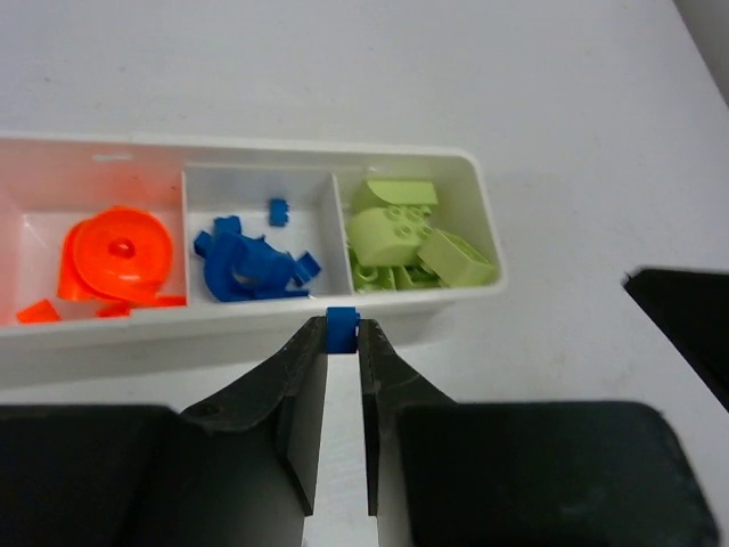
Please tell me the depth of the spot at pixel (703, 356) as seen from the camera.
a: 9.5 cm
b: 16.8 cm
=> b
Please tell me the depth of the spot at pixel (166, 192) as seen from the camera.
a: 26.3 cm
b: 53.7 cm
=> a
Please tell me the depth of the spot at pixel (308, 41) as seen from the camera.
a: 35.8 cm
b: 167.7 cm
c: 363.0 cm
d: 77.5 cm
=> a
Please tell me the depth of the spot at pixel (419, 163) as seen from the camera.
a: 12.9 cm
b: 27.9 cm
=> b
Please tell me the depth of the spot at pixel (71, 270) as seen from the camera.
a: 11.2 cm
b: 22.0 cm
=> b
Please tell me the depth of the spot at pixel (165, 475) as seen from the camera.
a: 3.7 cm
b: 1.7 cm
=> a
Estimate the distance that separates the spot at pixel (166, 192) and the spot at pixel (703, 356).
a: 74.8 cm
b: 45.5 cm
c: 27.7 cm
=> c
